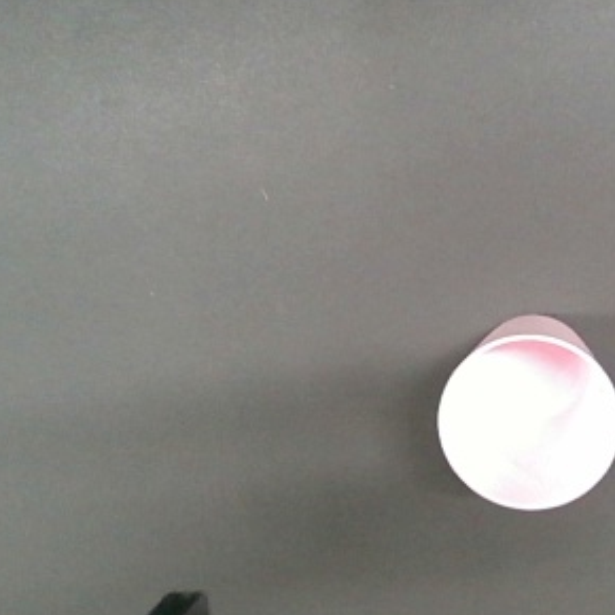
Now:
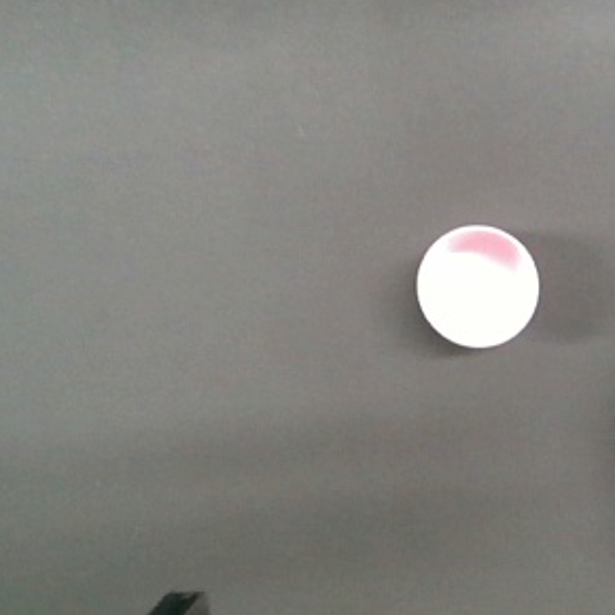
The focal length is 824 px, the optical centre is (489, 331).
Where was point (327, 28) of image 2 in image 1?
[290, 45]
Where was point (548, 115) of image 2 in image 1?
[614, 147]
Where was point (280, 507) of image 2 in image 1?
out of view
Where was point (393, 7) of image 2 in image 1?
[381, 7]
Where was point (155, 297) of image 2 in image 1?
[86, 431]
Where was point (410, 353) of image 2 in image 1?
[437, 489]
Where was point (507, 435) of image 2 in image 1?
[579, 594]
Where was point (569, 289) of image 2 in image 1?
out of view
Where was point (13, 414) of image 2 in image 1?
out of view
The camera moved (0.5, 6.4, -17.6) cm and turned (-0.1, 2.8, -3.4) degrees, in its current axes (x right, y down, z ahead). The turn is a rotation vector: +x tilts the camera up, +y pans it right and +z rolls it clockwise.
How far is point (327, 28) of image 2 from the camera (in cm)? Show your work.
In image 1: (290, 45)
Lens distortion: small
Without the rotation = (290, 45) rotated by (0.1, -2.8, 3.4) degrees = (264, 27)
Disparity in x = 264 - 327 = -63 px
Pixels from centre = 264 - 489 = -225 px
Depth = (focal length * move right - pixels from centre * move ahead) / disparity = (824 * 0.5 - (-225) * (-17.6)) / (-63) = (412 - 3960) / (-63) = -3548 / (-63) = 56.3 cm
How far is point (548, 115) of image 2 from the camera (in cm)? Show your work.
In image 1: (614, 147)
Lens distortion: small
Without the rotation = (614, 147) rotated by (0.1, -2.8, 3.4) degrees = (584, 153)
Disparity in y = 153 - 115 = 38 px
Pixels from centre = 153 - 331 = -178 px
Depth = (focal length * move down - pixels from centre * move ahead) / disparity = (824 * 6.4 - (-178) * (-17.6)) / 38 = (5273.6 - 3132.8) / 38 = 2140.8 / 38 = 56.3 cm
